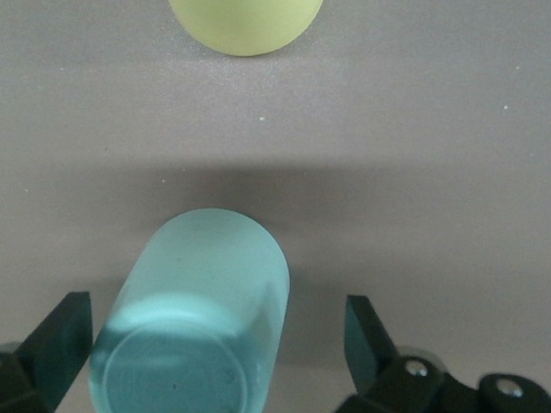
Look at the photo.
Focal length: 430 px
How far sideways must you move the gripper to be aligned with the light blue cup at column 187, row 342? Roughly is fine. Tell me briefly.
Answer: Maybe 8 millimeters to the left.
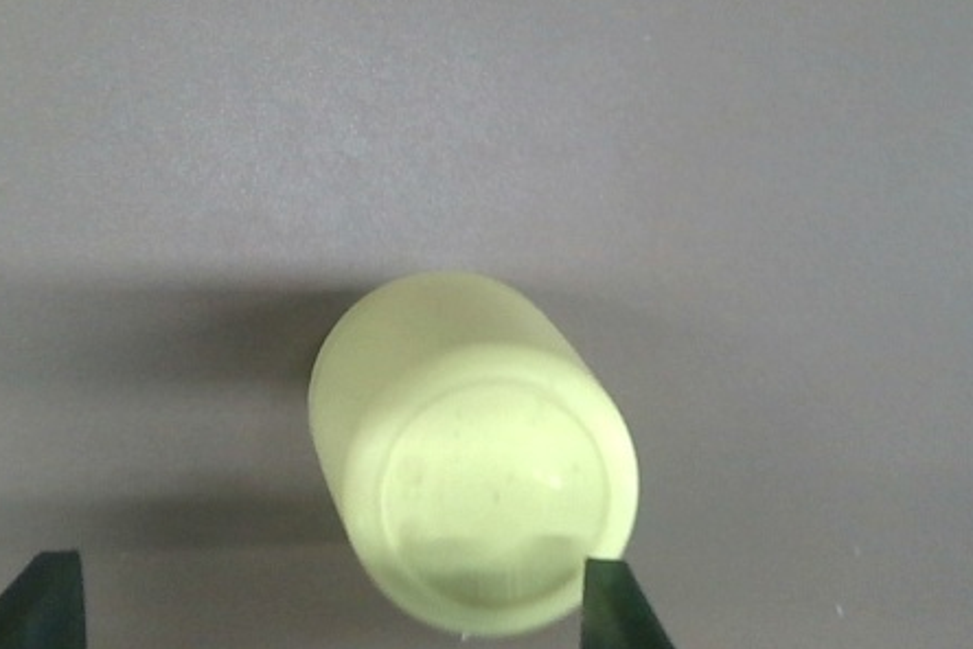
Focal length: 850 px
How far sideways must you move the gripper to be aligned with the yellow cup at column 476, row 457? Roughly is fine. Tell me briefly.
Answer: Maybe 25 millimeters to the right.
